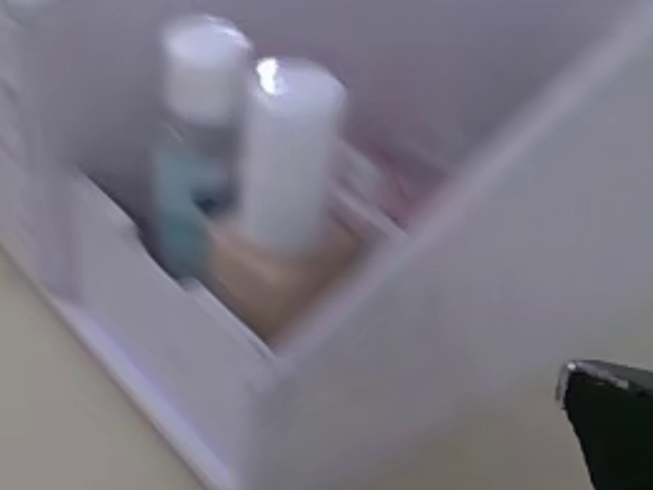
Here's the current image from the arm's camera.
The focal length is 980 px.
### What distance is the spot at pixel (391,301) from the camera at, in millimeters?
259

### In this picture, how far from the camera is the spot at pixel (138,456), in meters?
0.307

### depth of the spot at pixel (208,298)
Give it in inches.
10.7

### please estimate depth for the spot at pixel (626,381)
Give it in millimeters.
97

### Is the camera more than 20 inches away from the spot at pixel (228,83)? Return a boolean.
false

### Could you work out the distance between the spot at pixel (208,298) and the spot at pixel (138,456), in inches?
2.7

